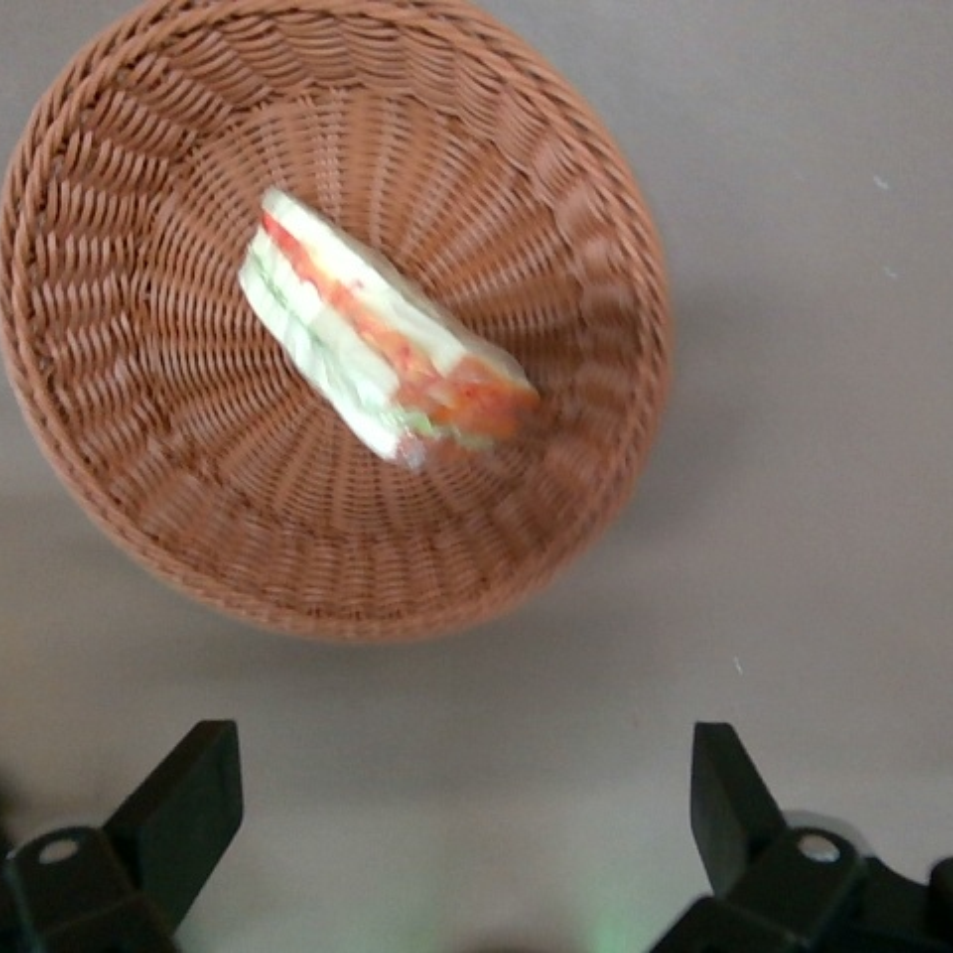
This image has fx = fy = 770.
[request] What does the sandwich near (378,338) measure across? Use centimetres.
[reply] 5.6
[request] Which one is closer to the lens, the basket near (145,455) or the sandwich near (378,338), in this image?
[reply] sandwich
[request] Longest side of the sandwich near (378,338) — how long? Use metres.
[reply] 0.144
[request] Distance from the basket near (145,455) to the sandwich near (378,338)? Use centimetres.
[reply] 16.9
